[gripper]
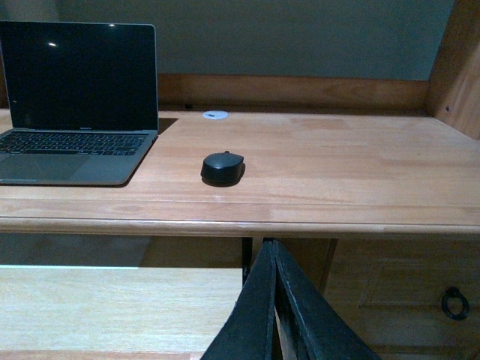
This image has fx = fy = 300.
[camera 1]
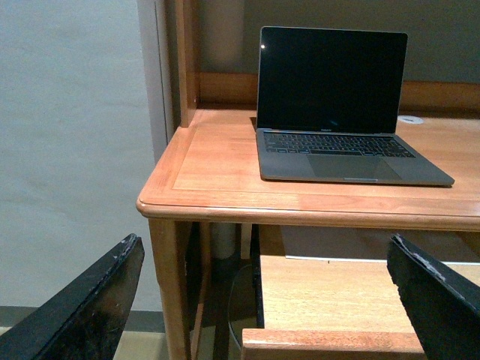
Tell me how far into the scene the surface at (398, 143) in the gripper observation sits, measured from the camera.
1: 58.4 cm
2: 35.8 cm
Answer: 1: 58.4 cm
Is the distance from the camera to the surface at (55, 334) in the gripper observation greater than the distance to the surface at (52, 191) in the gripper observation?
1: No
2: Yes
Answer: 1: No
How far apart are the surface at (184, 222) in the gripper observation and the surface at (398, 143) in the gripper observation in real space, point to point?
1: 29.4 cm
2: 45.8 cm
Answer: 2: 45.8 cm
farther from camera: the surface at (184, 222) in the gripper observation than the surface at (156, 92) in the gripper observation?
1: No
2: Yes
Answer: 1: No
